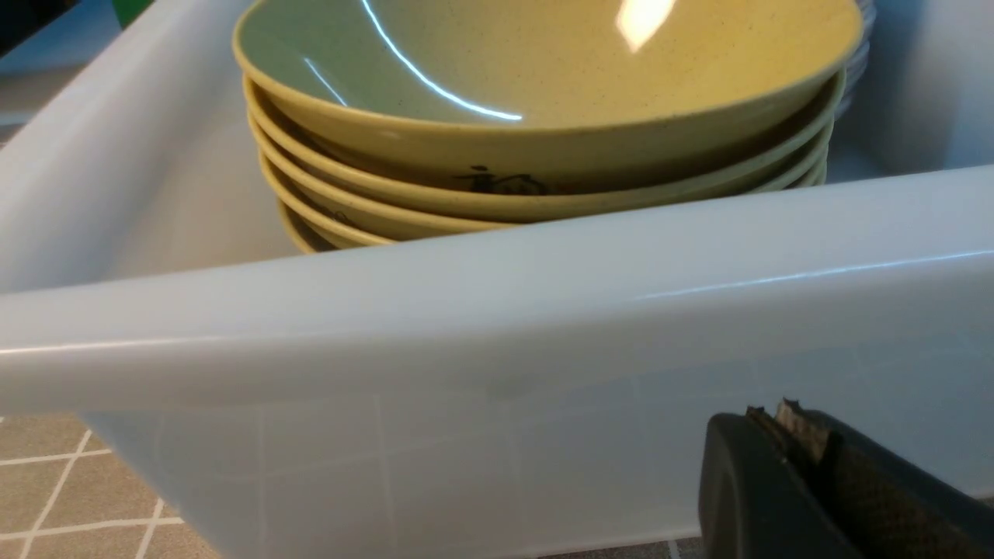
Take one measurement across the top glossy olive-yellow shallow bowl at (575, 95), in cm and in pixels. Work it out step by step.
Actual size ≈ 15.6 cm
Opposite edges: (270, 96), (813, 96)
Size in the image = 813 − 270 = 543 px
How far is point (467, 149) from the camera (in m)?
0.187
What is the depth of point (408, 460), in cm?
19.1
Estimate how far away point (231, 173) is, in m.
0.303
